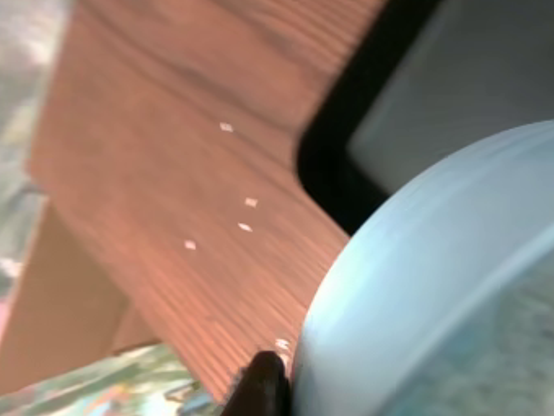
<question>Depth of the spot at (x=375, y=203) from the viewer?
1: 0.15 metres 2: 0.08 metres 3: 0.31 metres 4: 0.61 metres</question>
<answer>3</answer>
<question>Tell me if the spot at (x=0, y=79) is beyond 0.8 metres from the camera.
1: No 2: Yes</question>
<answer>1</answer>
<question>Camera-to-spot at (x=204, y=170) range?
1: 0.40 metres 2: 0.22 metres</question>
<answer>1</answer>
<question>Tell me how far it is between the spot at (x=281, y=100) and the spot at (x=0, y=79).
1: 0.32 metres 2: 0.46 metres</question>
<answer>1</answer>
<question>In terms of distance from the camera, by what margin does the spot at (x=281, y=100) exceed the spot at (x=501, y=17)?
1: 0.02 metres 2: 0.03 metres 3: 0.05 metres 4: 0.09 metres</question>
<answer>4</answer>
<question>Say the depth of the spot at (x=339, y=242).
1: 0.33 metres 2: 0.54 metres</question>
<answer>1</answer>
